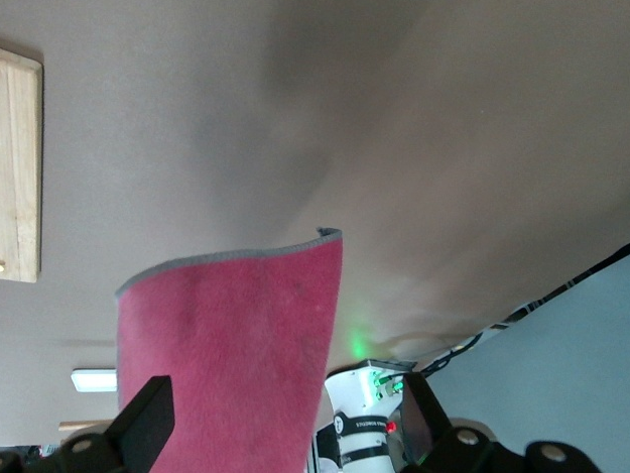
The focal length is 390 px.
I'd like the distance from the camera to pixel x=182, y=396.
8.5 in
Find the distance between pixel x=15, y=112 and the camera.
12.3 in
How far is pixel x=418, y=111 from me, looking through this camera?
15.2 in
